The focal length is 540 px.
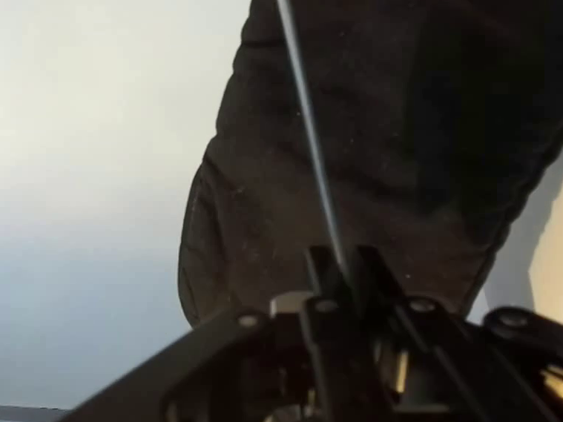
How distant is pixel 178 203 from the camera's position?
0.497 m

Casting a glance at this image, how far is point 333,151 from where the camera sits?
0.211 metres

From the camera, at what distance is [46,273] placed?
521 mm

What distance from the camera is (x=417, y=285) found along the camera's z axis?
0.210m

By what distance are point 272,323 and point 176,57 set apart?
16.18 inches

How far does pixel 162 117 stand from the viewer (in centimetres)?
49.1

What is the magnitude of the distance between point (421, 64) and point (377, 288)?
9.4 cm

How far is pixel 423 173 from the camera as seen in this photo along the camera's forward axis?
20.2cm

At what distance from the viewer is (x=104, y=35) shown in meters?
0.494

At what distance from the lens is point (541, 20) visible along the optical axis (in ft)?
0.604

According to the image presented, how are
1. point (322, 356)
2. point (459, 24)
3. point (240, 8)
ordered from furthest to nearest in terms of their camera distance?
point (240, 8), point (459, 24), point (322, 356)

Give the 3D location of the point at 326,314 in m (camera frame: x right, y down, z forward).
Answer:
(0.010, 0.023, 0.124)

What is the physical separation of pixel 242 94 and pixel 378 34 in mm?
59

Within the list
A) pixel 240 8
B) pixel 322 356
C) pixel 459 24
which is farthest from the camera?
pixel 240 8

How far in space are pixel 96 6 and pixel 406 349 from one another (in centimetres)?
47.9

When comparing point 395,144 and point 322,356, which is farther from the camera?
point 395,144

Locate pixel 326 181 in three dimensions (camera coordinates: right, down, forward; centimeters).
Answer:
(1.7, -1.1, 21.3)

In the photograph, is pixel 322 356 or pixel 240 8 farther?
pixel 240 8

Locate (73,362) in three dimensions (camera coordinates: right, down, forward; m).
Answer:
(-0.209, 0.152, 0.529)

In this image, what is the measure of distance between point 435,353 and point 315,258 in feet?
0.207

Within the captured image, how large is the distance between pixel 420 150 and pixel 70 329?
438mm

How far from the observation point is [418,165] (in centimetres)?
20.2

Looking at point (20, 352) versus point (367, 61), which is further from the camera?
point (20, 352)
